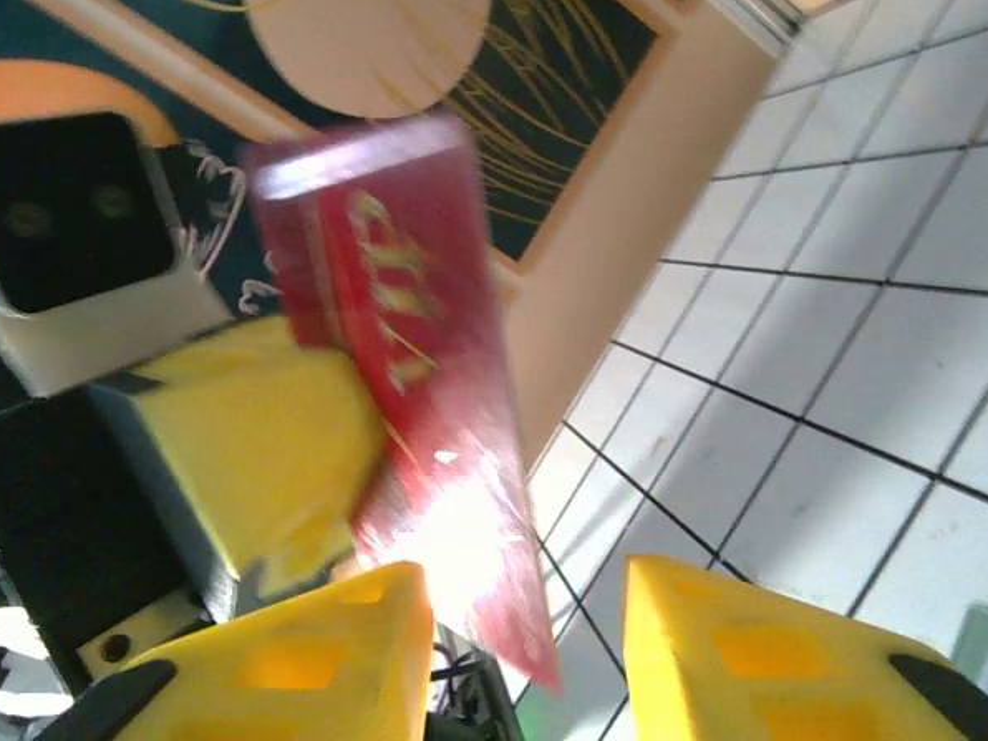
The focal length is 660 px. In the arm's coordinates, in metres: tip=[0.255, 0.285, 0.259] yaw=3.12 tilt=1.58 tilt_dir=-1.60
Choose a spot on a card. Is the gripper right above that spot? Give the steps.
Card: at (403, 360)
Spot straight below the gripper: (524, 591)
Error right in the picture ~ 0.013 m, after correcting for the viewing angle (in raw pixels, the point is left of the landing spot)
Error up in the picture ~ 0.016 m
Picture right, in the arm's axes = (cos(yaw), sin(yaw)) = (cos(3.12), sin(3.12)) = (-1.000, 0.022)
Picture up, in the arm's axes = (-sin(yaw), cos(yaw)) = (-0.022, -1.000)
Move = error right * picture right + error up * picture up = 0.013 * (-1.000, 0.022) + 0.016 * (-0.022, -1.000) = (-0.013, -0.016) m
Target = tip + move = (0.255, 0.285) + (-0.013, -0.016) = (0.242, 0.269) m
Length of the move = sqrt((-0.013)**2 + (-0.016)**2) = 0.021 m
Lined up (within 0.02 m)? 0.021 >= 0.02, so no
